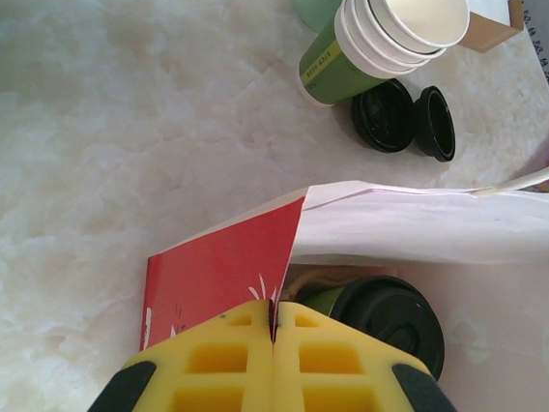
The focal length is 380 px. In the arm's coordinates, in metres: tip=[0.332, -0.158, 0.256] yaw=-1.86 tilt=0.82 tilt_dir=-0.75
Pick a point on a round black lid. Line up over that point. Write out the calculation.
Round black lid: at (381, 306)
Going straight down, the gripper lands at: (145, 294)
Error right in the image: about 0.133 m
Error up in the image: about -0.004 m
Image right, in the arm's axes = (cos(yaw), sin(yaw)) = (cos(-1.86), sin(-1.86)) = (-0.285, -0.958)
Image up, in the arm's axes = (-sin(yaw), cos(yaw)) = (0.958, -0.285)
Move = error right * image right + error up * image up = 0.133 * (-0.285, -0.958) + (-0.004) * (0.958, -0.285) = (-0.042, -0.126) m
Goal = tip + move = (0.332, -0.158) + (-0.042, -0.126) = (0.290, -0.284) m
Length of the move = sqrt((-0.042)^2 + (-0.126)^2) = 0.133 m
Already lined up (within 0.02 m)? 0.133 >= 0.02, so no
